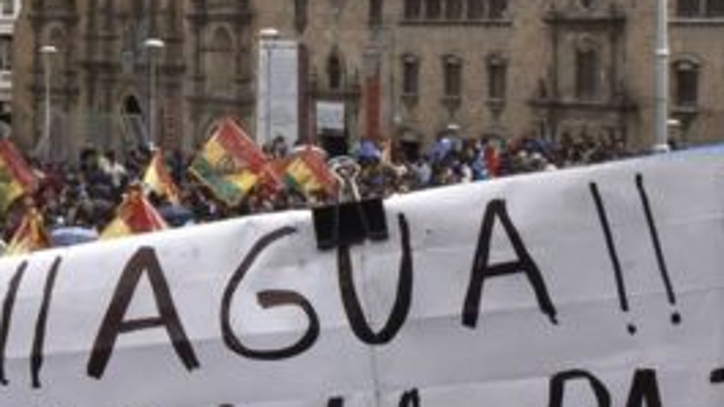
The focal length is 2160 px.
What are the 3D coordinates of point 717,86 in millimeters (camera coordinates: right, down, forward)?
(8331, -2755, 50598)

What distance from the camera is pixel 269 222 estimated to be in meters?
4.54

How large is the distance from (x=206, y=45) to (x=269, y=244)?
66118mm

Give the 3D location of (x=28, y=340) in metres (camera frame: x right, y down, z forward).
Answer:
(-0.70, 0.29, 4.54)

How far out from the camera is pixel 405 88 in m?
61.2

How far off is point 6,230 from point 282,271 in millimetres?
23645

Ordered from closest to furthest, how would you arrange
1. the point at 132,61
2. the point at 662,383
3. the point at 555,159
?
the point at 662,383 → the point at 555,159 → the point at 132,61

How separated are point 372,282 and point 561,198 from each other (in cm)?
43

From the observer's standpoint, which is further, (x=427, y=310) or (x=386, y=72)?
(x=386, y=72)

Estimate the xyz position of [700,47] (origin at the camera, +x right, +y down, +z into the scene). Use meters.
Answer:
(8.02, -3.68, 51.05)

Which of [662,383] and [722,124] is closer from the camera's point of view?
[662,383]

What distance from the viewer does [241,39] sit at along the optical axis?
68.8 metres

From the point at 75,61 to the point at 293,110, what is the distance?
82.5 feet

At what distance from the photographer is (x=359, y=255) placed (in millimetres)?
4441

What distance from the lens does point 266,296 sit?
4455 millimetres

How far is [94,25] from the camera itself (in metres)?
76.3

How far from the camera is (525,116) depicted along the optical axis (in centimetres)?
5659

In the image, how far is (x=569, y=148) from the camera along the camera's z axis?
46.6 metres

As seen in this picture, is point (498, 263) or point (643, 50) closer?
point (498, 263)

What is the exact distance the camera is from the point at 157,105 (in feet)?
239

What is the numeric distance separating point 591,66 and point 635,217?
50.5m

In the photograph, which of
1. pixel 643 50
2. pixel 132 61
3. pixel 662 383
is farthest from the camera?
pixel 132 61

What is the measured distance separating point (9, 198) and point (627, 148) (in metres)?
23.2
